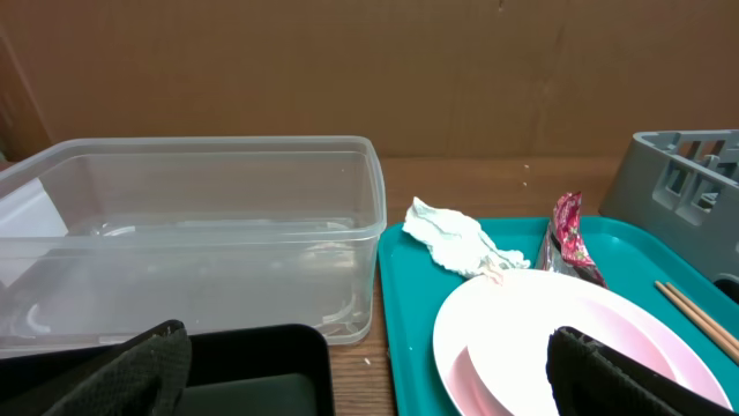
the wooden chopstick located at (694, 317) axial distance ahead of gripper: 6.9 inches
end effector tip to the teal tray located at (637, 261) distance: 16.0 inches
the wooden chopstick located at (694, 317) left/right of gripper: Right
